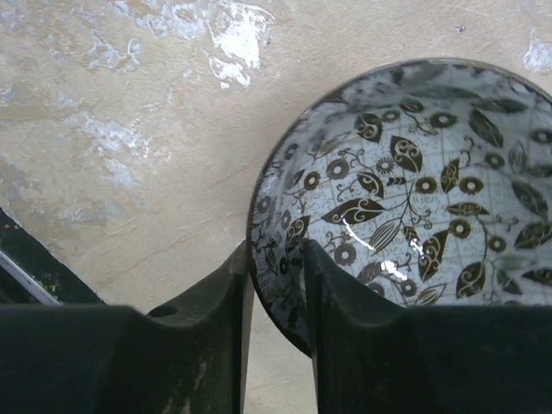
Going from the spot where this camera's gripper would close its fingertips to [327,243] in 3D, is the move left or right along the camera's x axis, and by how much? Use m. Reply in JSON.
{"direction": "right", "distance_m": 0.022}

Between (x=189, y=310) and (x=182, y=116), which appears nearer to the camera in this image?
(x=189, y=310)

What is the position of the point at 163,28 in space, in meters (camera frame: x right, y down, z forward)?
(-0.053, -0.082, 0.150)

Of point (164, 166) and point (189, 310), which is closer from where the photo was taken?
point (189, 310)

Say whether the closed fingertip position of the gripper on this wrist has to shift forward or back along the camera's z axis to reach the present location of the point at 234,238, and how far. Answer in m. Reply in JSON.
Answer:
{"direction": "forward", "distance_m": 0.027}

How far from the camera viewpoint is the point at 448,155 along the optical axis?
0.141m

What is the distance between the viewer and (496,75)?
3.92 inches

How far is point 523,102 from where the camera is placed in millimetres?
105

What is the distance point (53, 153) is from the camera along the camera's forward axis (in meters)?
0.167

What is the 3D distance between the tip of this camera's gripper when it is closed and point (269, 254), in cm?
2.2

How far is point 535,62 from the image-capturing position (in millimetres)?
149

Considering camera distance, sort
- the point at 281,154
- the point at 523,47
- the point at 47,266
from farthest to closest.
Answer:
the point at 47,266
the point at 523,47
the point at 281,154

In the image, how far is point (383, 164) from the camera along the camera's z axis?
0.149 metres

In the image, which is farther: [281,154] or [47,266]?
[47,266]

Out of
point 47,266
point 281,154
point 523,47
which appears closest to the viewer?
point 281,154

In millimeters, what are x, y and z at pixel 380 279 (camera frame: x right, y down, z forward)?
(47, 32, 161)

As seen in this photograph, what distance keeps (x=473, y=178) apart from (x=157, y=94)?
0.145m

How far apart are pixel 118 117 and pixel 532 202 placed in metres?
0.181

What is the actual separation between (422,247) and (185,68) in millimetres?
137

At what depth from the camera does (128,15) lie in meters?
0.149

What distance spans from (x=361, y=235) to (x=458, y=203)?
44mm

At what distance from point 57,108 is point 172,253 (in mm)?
89

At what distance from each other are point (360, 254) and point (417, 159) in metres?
0.050

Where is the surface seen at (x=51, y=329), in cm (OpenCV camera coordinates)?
(-2.3, 1.2, 3.4)

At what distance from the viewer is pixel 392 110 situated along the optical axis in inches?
5.08

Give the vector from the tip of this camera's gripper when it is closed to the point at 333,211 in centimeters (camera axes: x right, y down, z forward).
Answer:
(2.5, -1.6, 0.6)

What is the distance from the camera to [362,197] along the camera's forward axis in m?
0.155
